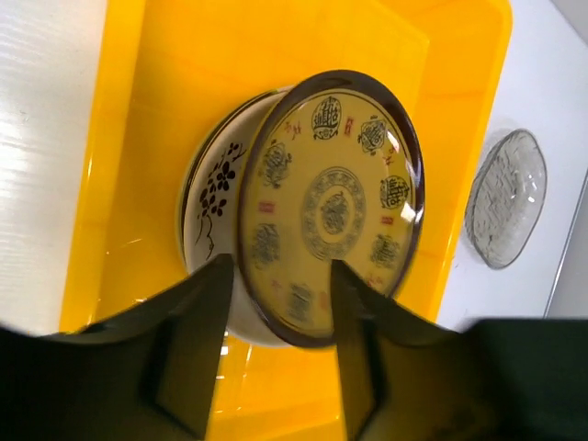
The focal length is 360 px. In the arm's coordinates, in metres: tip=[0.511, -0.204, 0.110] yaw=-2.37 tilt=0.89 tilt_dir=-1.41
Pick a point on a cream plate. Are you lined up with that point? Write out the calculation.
Cream plate: pixel (207, 207)
Where the gripper would land if lowered straight down: (250, 250)
Gap right in the picture ≈ -0.014 m
Gap up in the picture ≈ 0.020 m
Picture right, in the arm's axes = (cos(yaw), sin(yaw)) = (cos(-2.37), sin(-2.37)) = (-0.717, -0.697)
Picture up, in the arm's axes = (-sin(yaw), cos(yaw)) = (0.697, -0.717)
Move = gap right × picture right + gap up × picture up = -0.014 × (-0.717, -0.697) + 0.020 × (0.697, -0.717) = (0.024, -0.005) m
Goal = tip + move = (0.511, -0.204) + (0.024, -0.005) = (0.535, -0.209) m
Distance to move = √(0.024² + (-0.005)²) = 0.025 m
Lined up (within 0.02 m)? 0.025 ≥ 0.02, so no
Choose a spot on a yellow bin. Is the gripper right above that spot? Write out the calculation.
Yellow bin: pixel (139, 138)
Where the gripper would land if lowered straight down: (250, 250)
Gap right in the picture ≈ -0.033 m
Gap up in the picture ≈ 0.053 m
Picture right, in the arm's axes = (cos(yaw), sin(yaw)) = (cos(-2.37), sin(-2.37)) = (-0.717, -0.697)
Picture up, in the arm's axes = (-sin(yaw), cos(yaw)) = (0.697, -0.717)
Move = gap right × picture right + gap up × picture up = -0.033 × (-0.717, -0.697) + 0.053 × (0.697, -0.717) = (0.061, -0.015) m
Goal = tip + move = (0.511, -0.204) + (0.061, -0.015) = (0.572, -0.219) m
Distance to move = √(0.061² + (-0.015)²) = 0.063 m
Lined up (within 0.02 m)? 0.063 ≥ 0.02, so no
